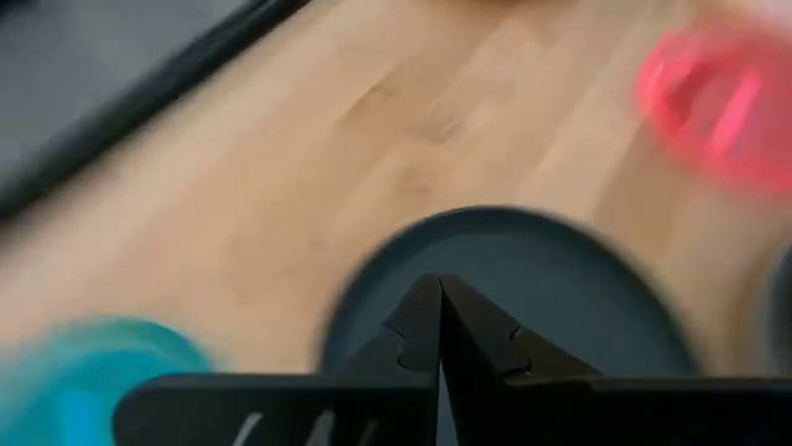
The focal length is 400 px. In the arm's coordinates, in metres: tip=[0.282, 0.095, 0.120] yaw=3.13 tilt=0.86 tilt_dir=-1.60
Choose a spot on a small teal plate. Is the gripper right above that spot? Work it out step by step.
Small teal plate: pixel (69, 377)
Going straight down, the gripper lands at: (415, 374)
Offset right in the image ≈ -0.189 m
Offset up in the image ≈ -0.003 m
Image right, in the arm's axes = (cos(yaw), sin(yaw)) = (cos(3.13), sin(3.13)) = (-1.000, 0.012)
Image up, in the arm's axes = (-sin(yaw), cos(yaw)) = (-0.012, -1.000)
Move = offset right * image right + offset up * image up = -0.189 * (-1.000, 0.012) + (-0.003) * (-0.012, -1.000) = (0.189, 0.001) m
New position = tip + move = (0.282, 0.095) + (0.189, 0.001) = (0.471, 0.096) m
Length of the move = sqrt(0.189^2 + 0.001^2) = 0.189 m
Lined up (within 0.02 m)? 0.189 >= 0.02, so no
